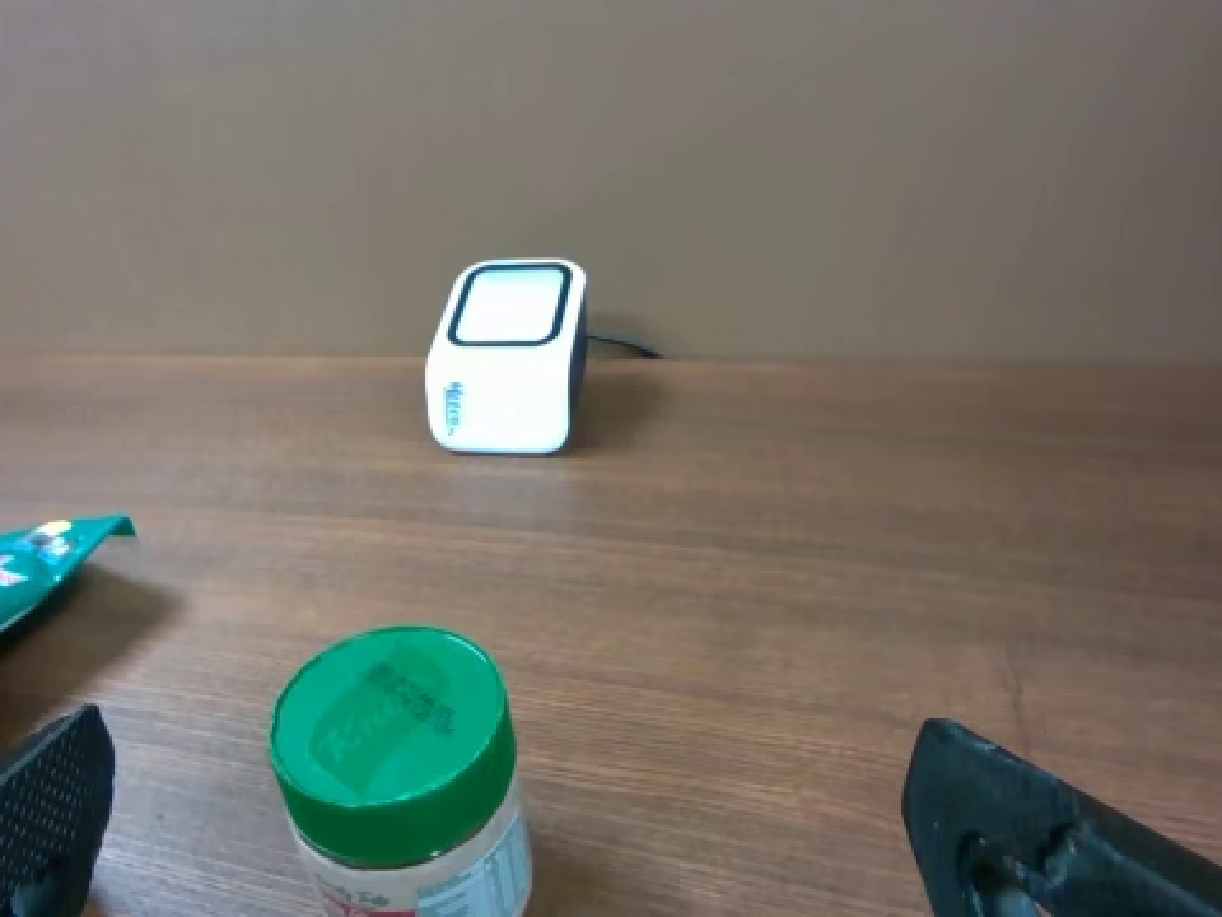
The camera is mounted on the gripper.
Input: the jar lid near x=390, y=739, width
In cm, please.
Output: 6.1
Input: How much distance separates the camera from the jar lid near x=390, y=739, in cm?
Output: 21.4
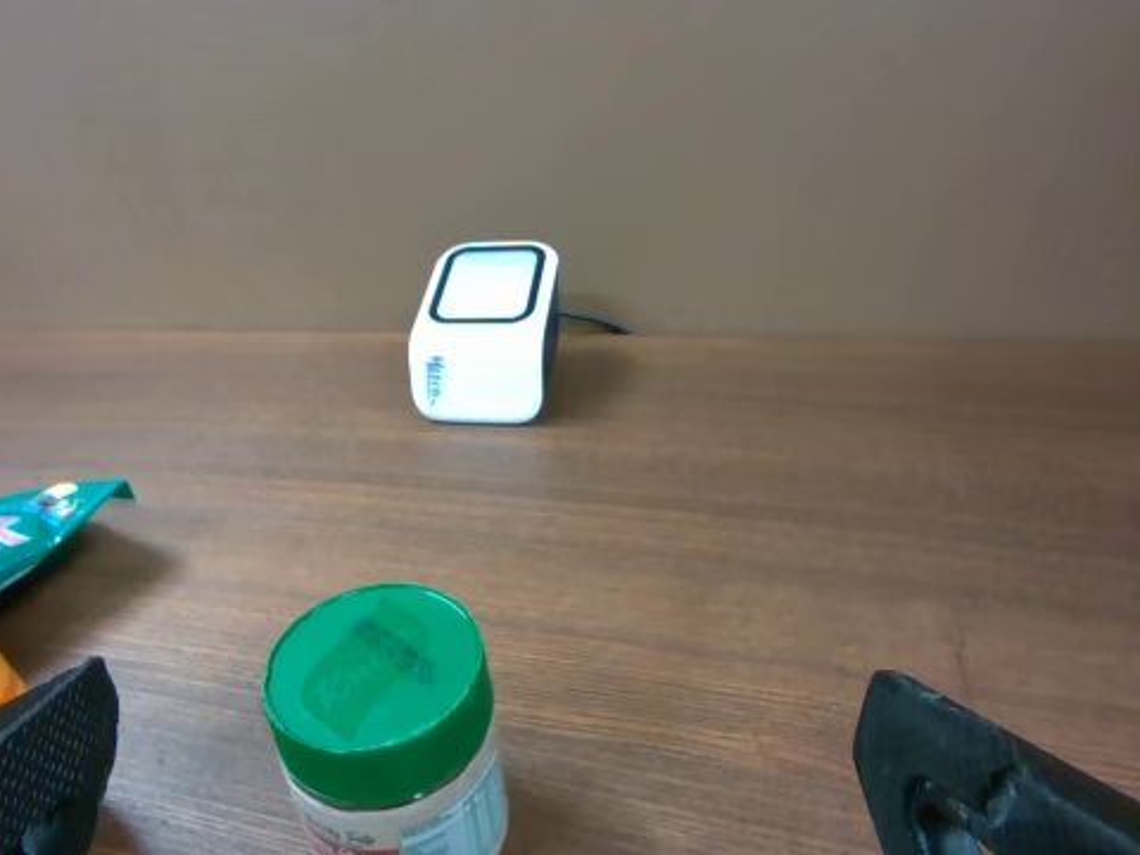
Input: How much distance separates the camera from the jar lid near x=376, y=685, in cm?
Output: 21.6
